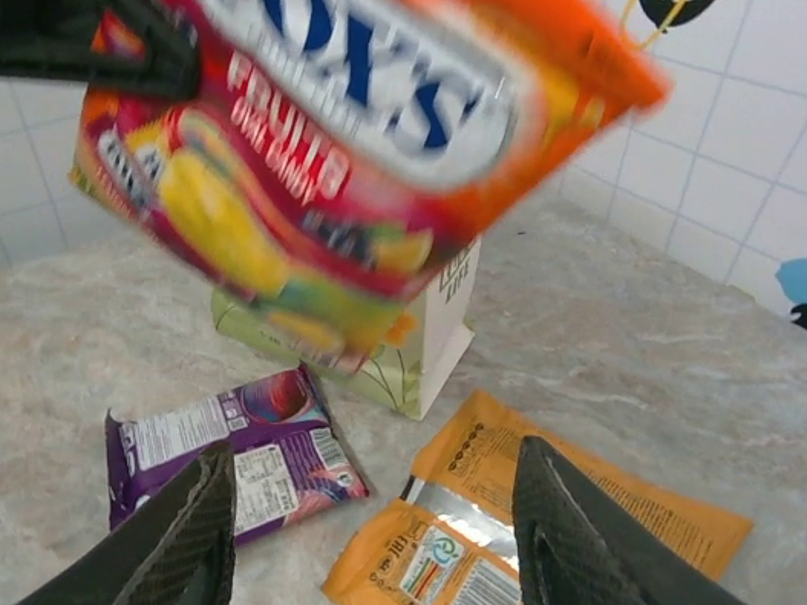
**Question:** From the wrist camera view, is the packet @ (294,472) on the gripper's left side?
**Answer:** yes

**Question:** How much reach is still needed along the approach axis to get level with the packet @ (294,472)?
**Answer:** Around 22.1 centimetres forward.

